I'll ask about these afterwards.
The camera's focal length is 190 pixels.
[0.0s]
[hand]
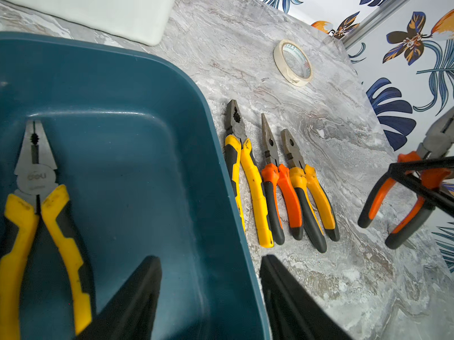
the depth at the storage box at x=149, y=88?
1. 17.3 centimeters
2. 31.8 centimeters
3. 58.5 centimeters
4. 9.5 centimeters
1. 17.3 centimeters
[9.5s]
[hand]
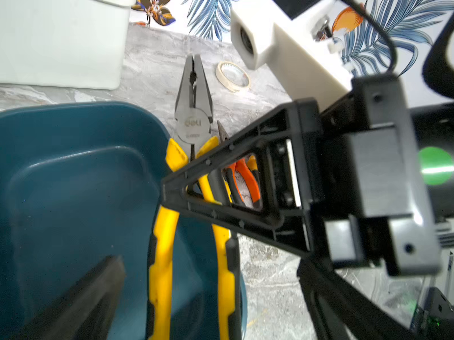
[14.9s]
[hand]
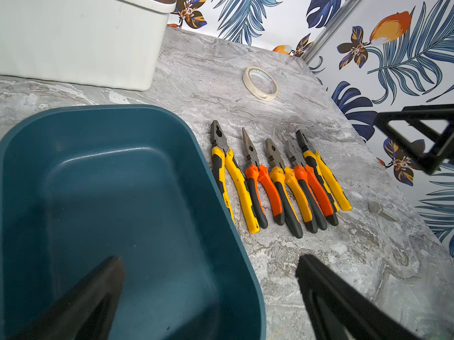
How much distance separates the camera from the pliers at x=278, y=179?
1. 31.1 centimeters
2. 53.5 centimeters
1. 31.1 centimeters
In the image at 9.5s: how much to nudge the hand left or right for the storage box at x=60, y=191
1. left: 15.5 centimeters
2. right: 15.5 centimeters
1. left: 15.5 centimeters
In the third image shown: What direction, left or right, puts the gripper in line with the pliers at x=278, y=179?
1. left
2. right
2. right
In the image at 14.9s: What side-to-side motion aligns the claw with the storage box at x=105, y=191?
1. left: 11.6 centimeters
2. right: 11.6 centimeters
1. left: 11.6 centimeters
